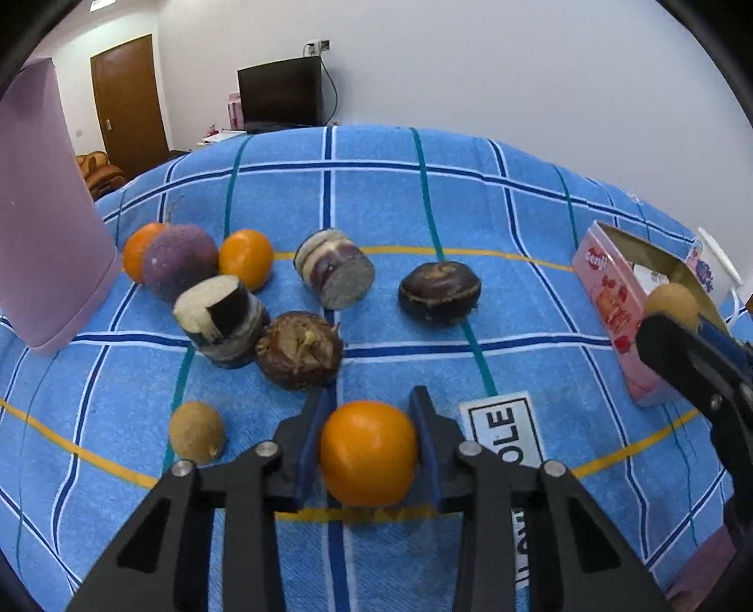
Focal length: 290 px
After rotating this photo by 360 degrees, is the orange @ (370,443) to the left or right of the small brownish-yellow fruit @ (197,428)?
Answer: right
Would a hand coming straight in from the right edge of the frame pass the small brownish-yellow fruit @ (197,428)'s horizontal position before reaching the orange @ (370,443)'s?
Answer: no
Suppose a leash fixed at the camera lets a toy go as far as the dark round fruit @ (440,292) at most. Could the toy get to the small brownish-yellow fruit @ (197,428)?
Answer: yes
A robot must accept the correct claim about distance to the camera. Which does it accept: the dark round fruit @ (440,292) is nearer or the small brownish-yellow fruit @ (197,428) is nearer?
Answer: the small brownish-yellow fruit is nearer
